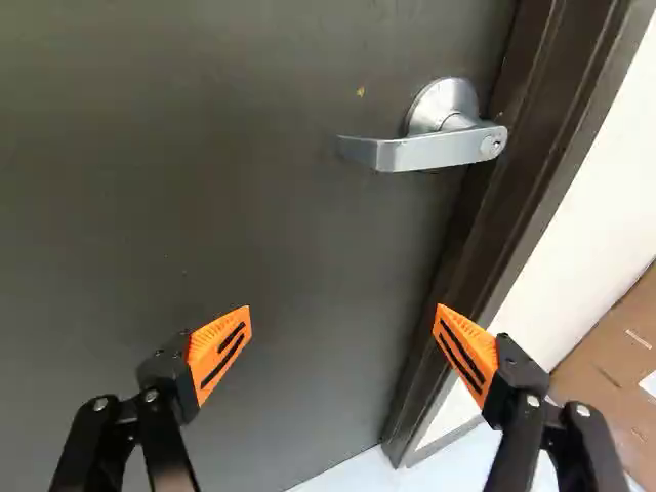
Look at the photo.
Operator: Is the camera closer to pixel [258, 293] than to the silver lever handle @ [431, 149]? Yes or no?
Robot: No
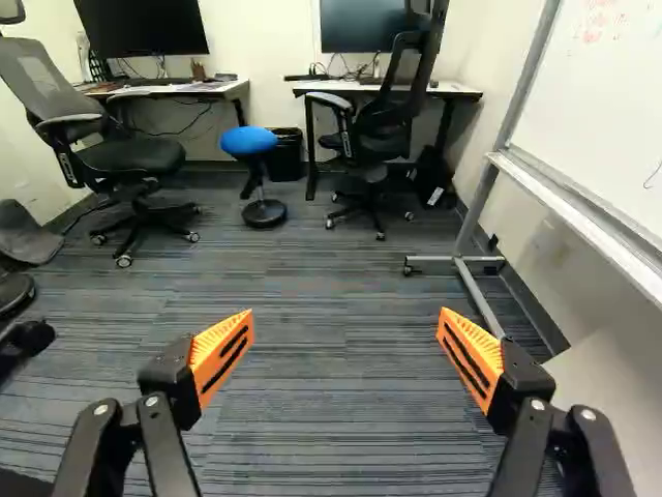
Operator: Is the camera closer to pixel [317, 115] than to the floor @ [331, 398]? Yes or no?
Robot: No
